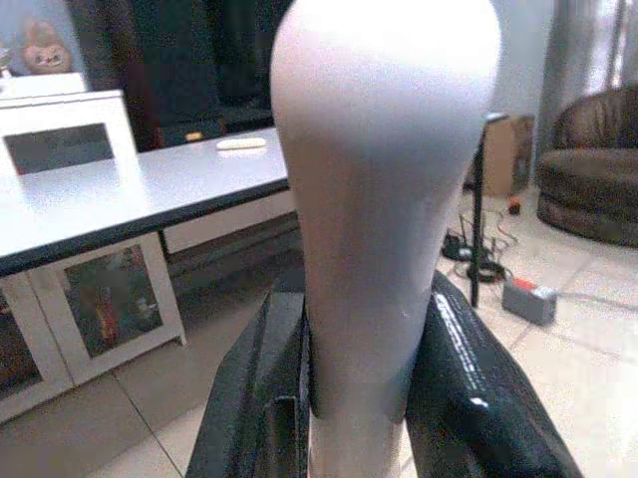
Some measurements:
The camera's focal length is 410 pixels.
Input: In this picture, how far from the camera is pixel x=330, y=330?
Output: 6.6 cm.
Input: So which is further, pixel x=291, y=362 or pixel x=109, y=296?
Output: Pixel x=109, y=296.
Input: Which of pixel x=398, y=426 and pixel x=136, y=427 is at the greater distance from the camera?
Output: Pixel x=136, y=427.
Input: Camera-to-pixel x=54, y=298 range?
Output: 103.0 cm.
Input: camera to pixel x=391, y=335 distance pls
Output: 6.3 cm.
